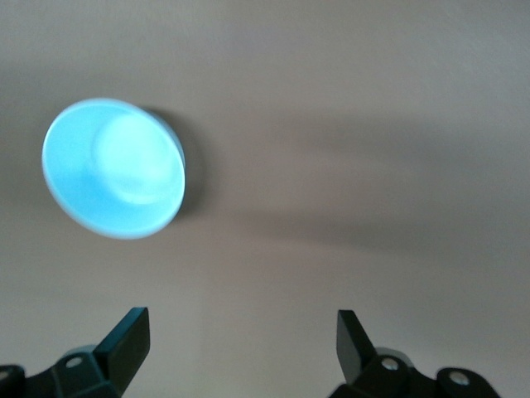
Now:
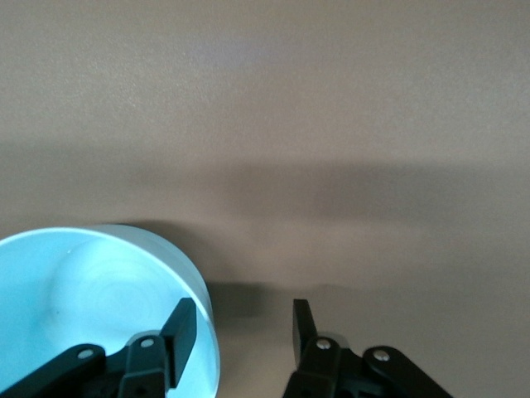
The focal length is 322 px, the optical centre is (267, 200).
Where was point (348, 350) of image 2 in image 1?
on the gripper
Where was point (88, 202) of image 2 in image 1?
[115, 90]
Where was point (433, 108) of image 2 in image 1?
[319, 46]
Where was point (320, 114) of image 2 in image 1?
[251, 45]
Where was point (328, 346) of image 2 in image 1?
on the gripper
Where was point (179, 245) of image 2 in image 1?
[168, 119]
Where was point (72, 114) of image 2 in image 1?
[106, 33]
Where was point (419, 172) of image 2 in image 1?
[309, 86]
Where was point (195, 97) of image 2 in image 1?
[178, 29]
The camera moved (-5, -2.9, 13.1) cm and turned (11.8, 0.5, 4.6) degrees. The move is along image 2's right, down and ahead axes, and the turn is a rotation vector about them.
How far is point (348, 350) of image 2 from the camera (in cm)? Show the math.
In image 1: it moves with the camera, so can't triangulate
Estimated depth ≈ 12.2 cm
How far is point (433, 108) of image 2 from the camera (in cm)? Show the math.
In image 1: (319, 46)
Lens distortion: small
With the camera's turn undone = (319, 46) rotated by (-11.8, -0.5, -4.6) degrees = (303, 118)
Disparity in x = 303 - 433 = -130 px
Pixels from centre = 303 - 267 = 36 px
Depth = (focal length · move right - pixels from centre · move ahead) / disparity = (322 · (-5) - 36 · 13.1) / (-130) = (-1610 - 471.6) / (-130) = -2081.6 / (-130) = 16.0 cm
